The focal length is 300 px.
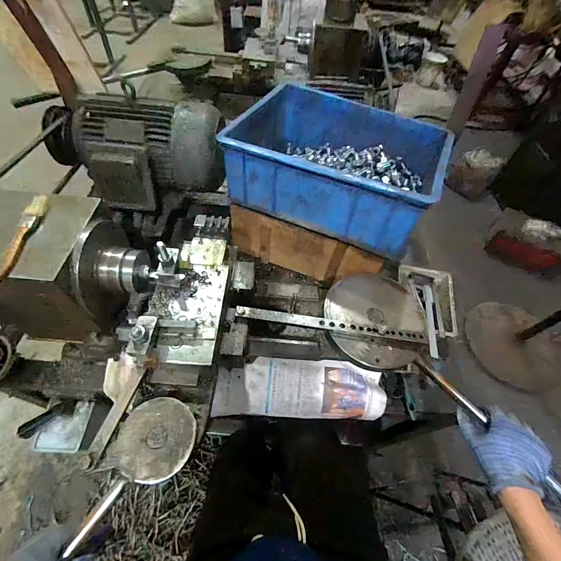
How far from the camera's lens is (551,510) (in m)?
0.575

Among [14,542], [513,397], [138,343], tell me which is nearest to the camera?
[138,343]

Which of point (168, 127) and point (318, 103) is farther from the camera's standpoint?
point (318, 103)

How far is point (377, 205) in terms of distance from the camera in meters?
0.519

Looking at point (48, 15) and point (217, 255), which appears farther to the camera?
point (48, 15)

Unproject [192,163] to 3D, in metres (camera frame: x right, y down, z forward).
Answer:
(-0.192, -0.253, 0.661)

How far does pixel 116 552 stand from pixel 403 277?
1.195 metres

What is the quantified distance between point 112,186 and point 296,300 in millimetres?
449

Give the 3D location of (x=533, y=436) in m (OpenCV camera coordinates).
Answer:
(0.385, 0.236, 0.462)

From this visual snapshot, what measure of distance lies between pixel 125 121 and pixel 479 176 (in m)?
2.206

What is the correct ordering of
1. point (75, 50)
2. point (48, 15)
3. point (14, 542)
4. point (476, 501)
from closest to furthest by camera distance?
point (476, 501)
point (48, 15)
point (75, 50)
point (14, 542)

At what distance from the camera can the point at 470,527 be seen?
0.557m

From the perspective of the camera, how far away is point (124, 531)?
0.972 meters

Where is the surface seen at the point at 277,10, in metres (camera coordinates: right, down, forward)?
(-0.021, -1.978, 2.228)

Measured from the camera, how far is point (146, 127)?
0.628m

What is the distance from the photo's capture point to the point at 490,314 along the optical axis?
1.560 meters

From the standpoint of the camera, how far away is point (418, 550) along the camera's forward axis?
3.331ft

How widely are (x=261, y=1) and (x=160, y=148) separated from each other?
2322 mm

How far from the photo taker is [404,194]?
0.479 meters

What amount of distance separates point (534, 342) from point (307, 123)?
1518 mm

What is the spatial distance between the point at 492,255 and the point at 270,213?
2.028m

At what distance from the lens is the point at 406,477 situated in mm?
1148

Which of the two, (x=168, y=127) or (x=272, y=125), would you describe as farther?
(x=272, y=125)
